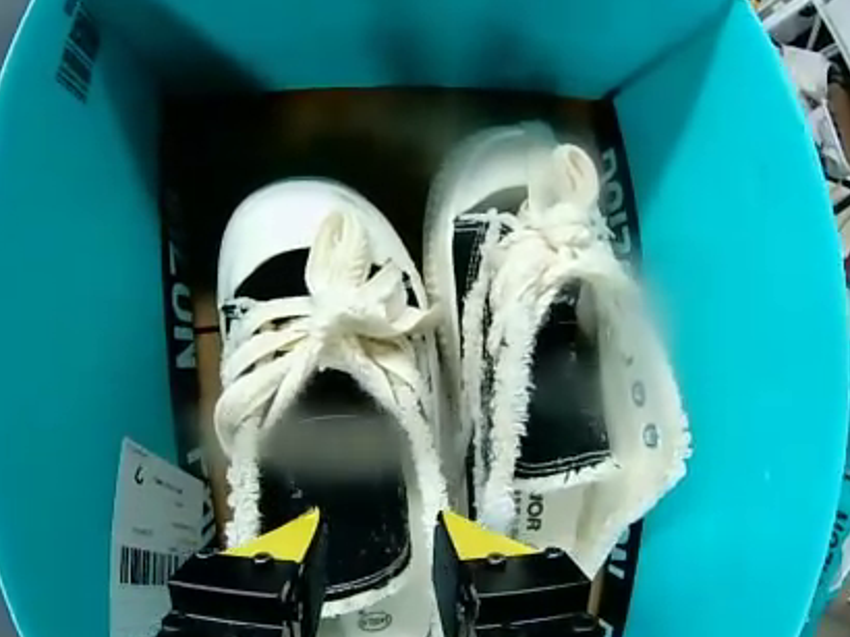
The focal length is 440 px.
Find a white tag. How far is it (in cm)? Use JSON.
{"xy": [158, 499], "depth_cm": 15.6}
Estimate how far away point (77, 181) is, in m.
0.112
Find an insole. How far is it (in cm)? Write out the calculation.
Location: (314, 469)
Endpoints: (260, 486), (405, 482)
Apparent span = √((405 − 260)² + (486 − 482)²) = 145 px
Physical span ≈ 4.8 cm
Distance from the camera = focal length × physical span ÷ apparent span = 440 × 4.8 ÷ 145 = 14.6 cm
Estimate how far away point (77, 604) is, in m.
0.092
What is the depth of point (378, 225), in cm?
18.2
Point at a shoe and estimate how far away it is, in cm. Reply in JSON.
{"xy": [328, 407], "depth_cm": 14.3}
